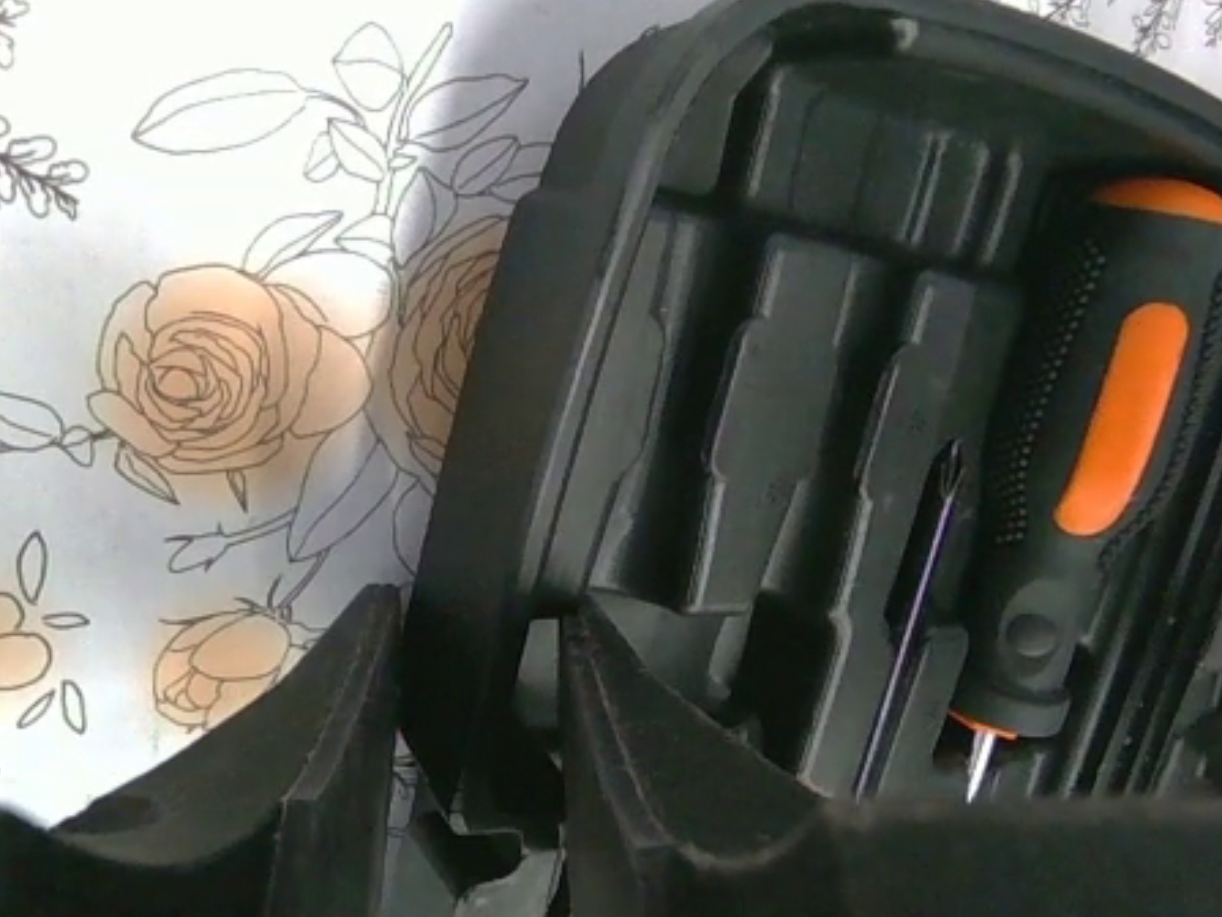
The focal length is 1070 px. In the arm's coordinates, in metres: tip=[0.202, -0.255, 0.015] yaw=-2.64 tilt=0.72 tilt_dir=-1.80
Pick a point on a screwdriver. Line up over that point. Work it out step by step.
Screwdriver: pixel (1116, 358)
Going straight down, the gripper lands at: (476, 613)
Offset right in the picture: about 0.100 m
Offset up in the picture: about 0.031 m
Picture right, in the arm's axes = (cos(yaw), sin(yaw)) = (cos(-2.64), sin(-2.64)) = (-0.877, -0.481)
Picture up, in the arm's axes = (-sin(yaw), cos(yaw)) = (0.481, -0.877)
Move = offset right * picture right + offset up * picture up = 0.100 * (-0.877, -0.481) + 0.031 * (0.481, -0.877) = (-0.073, -0.075) m
Goal = tip + move = (0.202, -0.255) + (-0.073, -0.075) = (0.129, -0.330) m
Length of the move = sqrt((-0.073)^2 + (-0.075)^2) = 0.105 m
Lined up before the move (within 0.02 m)? 0.105 >= 0.02, so no
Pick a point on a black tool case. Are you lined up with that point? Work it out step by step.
Black tool case: pixel (778, 249)
Going straight down, the gripper lands at: (476, 613)
Offset right in the picture: about 0.035 m
Offset up in the picture: about 0.051 m
Picture right, in the arm's axes = (cos(yaw), sin(yaw)) = (cos(-2.64), sin(-2.64)) = (-0.877, -0.481)
Picture up, in the arm's axes = (-sin(yaw), cos(yaw)) = (0.481, -0.877)
Move = offset right * picture right + offset up * picture up = 0.035 * (-0.877, -0.481) + 0.051 * (0.481, -0.877) = (-0.006, -0.062) m
Goal = tip + move = (0.202, -0.255) + (-0.006, -0.062) = (0.196, -0.317) m
Length of the move = sqrt((-0.006)^2 + (-0.062)^2) = 0.062 m
Lined up (within 0.02 m)? 0.062 >= 0.02, so no
